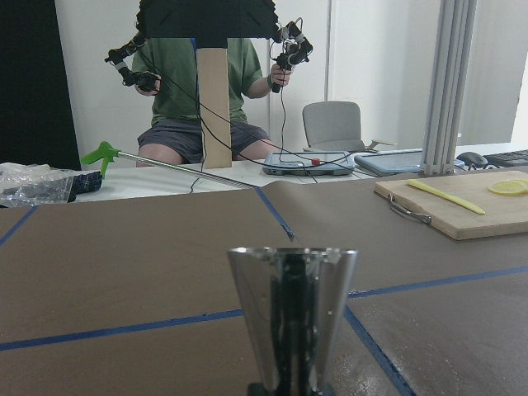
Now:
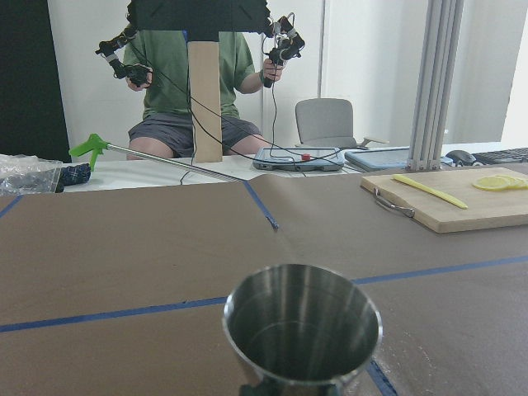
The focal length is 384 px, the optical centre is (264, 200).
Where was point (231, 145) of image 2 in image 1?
[240, 150]
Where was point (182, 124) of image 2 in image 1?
[191, 130]
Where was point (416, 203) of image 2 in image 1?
[432, 209]
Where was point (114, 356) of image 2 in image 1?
[138, 372]
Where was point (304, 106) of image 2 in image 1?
[311, 110]
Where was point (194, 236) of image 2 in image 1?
[210, 245]
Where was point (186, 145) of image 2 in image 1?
[195, 151]
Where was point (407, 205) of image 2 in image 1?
[424, 211]
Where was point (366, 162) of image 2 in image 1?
[377, 165]
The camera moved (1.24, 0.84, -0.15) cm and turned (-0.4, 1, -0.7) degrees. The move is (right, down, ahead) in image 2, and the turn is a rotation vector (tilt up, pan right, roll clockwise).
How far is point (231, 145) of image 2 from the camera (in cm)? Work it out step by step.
Match in image 1: (240, 150)
Lens distortion: small
Corrected for the turn = (240, 150) rotated by (0.4, -1, 0.7) degrees = (234, 147)
Shift in x = 234 - 231 = 3 px, too small to triangulate
Depth ≈ 165.8 cm
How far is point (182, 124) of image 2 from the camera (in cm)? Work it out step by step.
Match in image 1: (191, 130)
Lens distortion: small
Corrected for the turn = (191, 130) rotated by (0.4, -1, 0.7) degrees = (185, 126)
Shift in x = 185 - 182 = 3 px, too small to triangulate
Depth ≈ 165.7 cm
